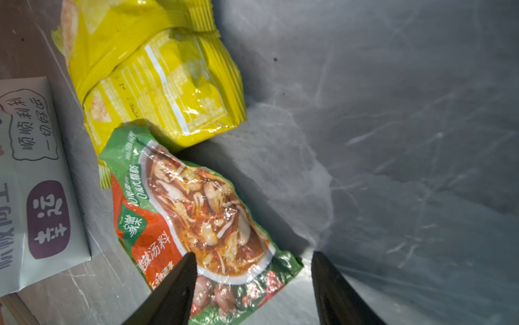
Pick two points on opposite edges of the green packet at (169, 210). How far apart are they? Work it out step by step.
Physical size ≈ 13.1 cm
Edge pixels: (108, 140), (255, 310)
Apparent size = √((255 - 108)² + (310 - 140)²) = 225 px
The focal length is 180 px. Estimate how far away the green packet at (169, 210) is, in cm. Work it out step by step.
Distance from the camera = focal length · physical size / apparent size = 180 · 13.1 / 225 = 10.5 cm
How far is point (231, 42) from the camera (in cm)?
10.6
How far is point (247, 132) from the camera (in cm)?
10.8
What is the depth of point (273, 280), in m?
0.097
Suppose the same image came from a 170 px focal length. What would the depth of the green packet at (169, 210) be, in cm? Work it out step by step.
Distance from the camera = focal length · physical size / apparent size = 170 · 13.1 / 225 = 9.9 cm
